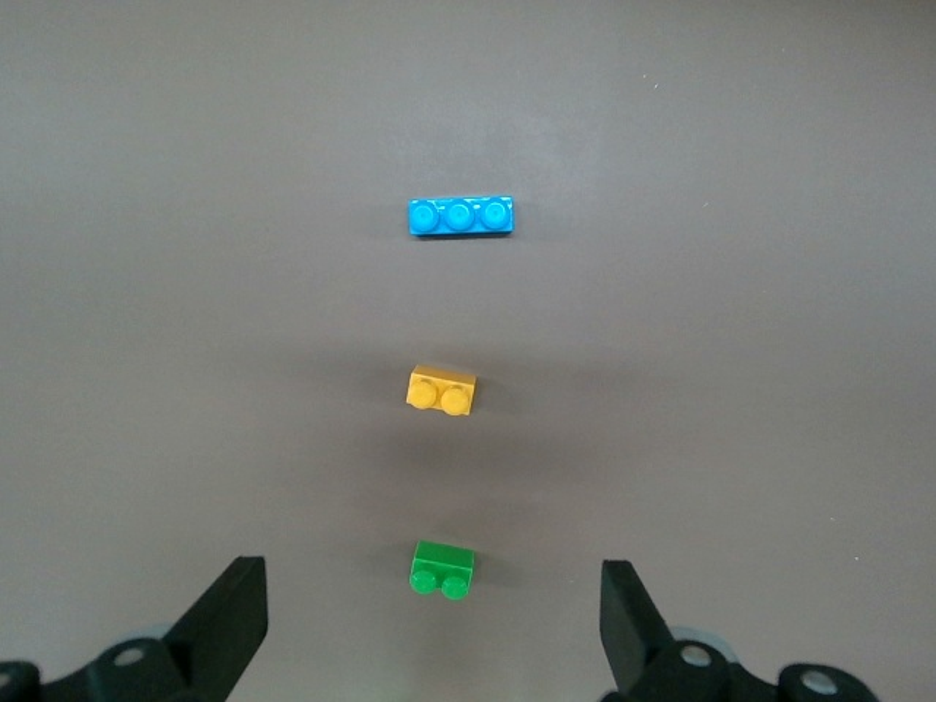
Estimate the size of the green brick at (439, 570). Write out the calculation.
True size ≈ 6.0 cm
Edge pixels: (413, 565), (471, 576)
Size in pixels = √((471 - 413)² + (576 - 565)²) = 59 px
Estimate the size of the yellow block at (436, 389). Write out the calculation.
True size ≈ 6.1 cm
Edge pixels: (410, 384), (473, 397)
Size in pixels = √((473 - 410)² + (397 - 384)²) = 64 px
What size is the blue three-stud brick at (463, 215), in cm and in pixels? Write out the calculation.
True size ≈ 9.1 cm
Edge pixels: (410, 218), (512, 214)
Size in pixels = √((512 - 410)² + (218 - 214)²) = 102 px
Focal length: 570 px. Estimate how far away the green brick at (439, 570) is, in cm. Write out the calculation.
Depth = focal length · true size / size in pixels = 570 · 6.0 / 59 = 58.0 cm
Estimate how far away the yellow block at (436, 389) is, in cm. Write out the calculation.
Depth = focal length · true size / size in pixels = 570 · 6.1 / 64 = 54.3 cm
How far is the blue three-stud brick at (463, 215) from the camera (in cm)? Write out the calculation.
Depth = focal length · true size / size in pixels = 570 · 9.1 / 102 = 50.9 cm
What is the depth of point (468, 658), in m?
0.649
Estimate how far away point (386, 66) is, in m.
0.520
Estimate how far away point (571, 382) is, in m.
0.578
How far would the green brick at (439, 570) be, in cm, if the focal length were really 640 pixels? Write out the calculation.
Depth = focal length · true size / size in pixels = 640 · 6.0 / 59 = 65.1 cm
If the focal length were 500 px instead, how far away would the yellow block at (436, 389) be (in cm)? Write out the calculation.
Depth = focal length · true size / size in pixels = 500 · 6.1 / 64 = 47.7 cm
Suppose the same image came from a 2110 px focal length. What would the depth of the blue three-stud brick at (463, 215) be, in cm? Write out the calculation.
Depth = focal length · true size / size in pixels = 2110 · 9.1 / 102 = 188.2 cm
